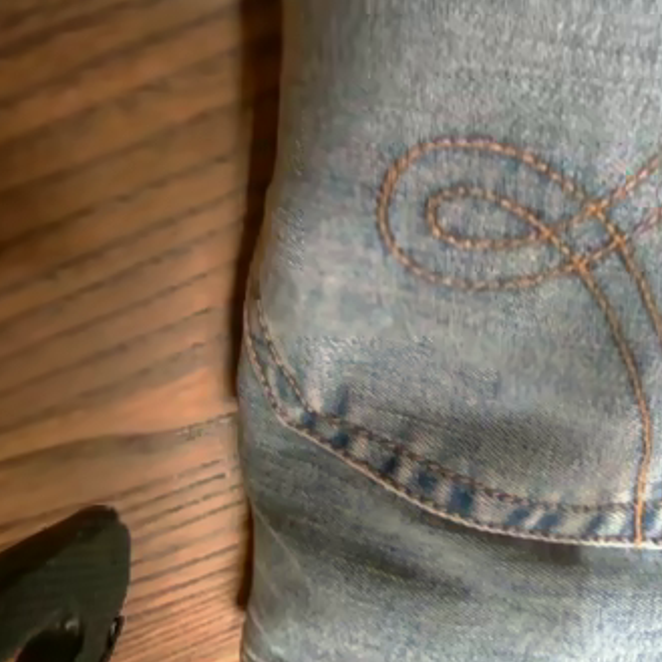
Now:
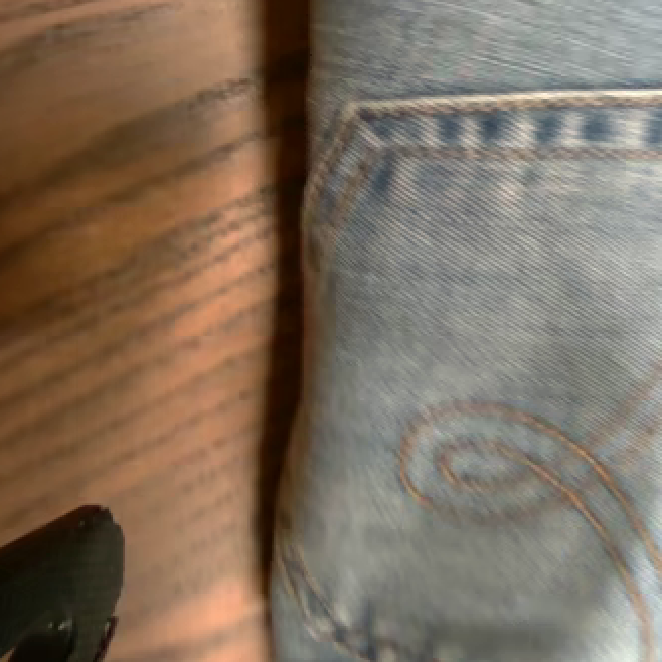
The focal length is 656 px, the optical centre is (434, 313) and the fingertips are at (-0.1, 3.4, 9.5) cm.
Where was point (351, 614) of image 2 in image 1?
[322, 398]
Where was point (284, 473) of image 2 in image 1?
[258, 243]
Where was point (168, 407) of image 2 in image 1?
[132, 158]
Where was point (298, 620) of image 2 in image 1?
[266, 404]
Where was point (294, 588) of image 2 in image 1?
[262, 368]
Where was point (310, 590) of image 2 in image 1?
[279, 369]
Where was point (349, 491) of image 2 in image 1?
[321, 245]
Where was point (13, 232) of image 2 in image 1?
out of view
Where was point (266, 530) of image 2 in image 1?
[238, 312]
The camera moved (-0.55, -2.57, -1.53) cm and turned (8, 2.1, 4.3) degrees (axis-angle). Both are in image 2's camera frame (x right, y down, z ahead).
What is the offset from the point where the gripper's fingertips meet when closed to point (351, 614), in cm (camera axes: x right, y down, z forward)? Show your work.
Same point in image 1: (322, 398)
Lens distortion: small
Corrected for the turn = (322, 398) rotated by (-8, -2.1, -4.3) degrees = (304, 504)
Parallax in y = 504 - 614 = -110 px
Pixels from centre = 504 - 313 = 191 px
Depth = (focal length × move down - pixels from centre × move ahead) / parallax = (656 × (-2.57) - 191 × (-1.53)) / (-110) = (-1685.92 - (-292.23)) / (-110) = -1393.69 / (-110) = 12.7 cm
Right of the camera = (x - centre x) × depth / focal length = (351 - 434) × 12.7 / 656 = -1.6 cm
Down from the camera = (y - centre y) × depth / focal length = (614 - 313) × 12.7 / 656 = 5.8 cm
From the fingertips = (right, down, depth) - fingertips = (-1.6, 5.8, 12.7) - (-0.1, 3.4, 9.5) = (-1.5, 2.4, 3.2) cm
Would the fingertips close on that exact spot? no
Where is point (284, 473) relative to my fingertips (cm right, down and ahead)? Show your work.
Same point in image 1: (258, 243)
Lens distortion: small
Corrected for the turn = (258, 243) rotated by (-8, -2.1, -4.3) degrees = (231, 349)
Parallax in y = 349 - 473 = -124 px
Pixels from centre = 349 - 313 = 36 px
Depth = (focal length × move down - pixels from centre × move ahead) / parallax = (656 × (-2.57) - 36 × (-1.53)) / (-124) = (-1685.92 - (-55.08)) / (-124) = -1630.84 / (-124) = 13.2 cm
Right of the camera = (x - centre x) × depth / focal length = (284 - 434) × 13.2 / 656 = -3.0 cm
Down from the camera = (y - centre y) × depth / focal length = (473 - 313) × 13.2 / 656 = 3.2 cm
From the fingertips = (right, down, depth) - fingertips = (-3.0, 3.2, 13.2) - (-0.1, 3.4, 9.5) = (-2.9, -0.2, 3.7) cm
Would the fingertips close on that exact spot? no
